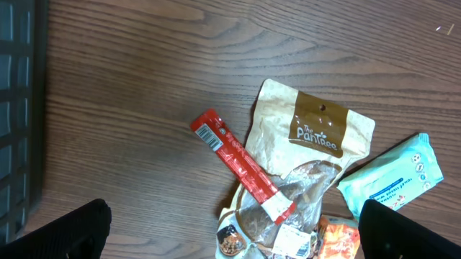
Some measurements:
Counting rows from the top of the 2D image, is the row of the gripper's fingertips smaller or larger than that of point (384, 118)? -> larger
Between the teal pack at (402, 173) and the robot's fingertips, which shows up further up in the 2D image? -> the teal pack at (402, 173)
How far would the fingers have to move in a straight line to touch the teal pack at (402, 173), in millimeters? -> 294 mm
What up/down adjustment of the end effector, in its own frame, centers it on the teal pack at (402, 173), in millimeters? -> down by 106 mm
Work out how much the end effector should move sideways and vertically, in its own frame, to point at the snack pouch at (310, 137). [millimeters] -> right by 89 mm; down by 51 mm
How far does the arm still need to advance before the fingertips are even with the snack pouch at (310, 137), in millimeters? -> 164 mm
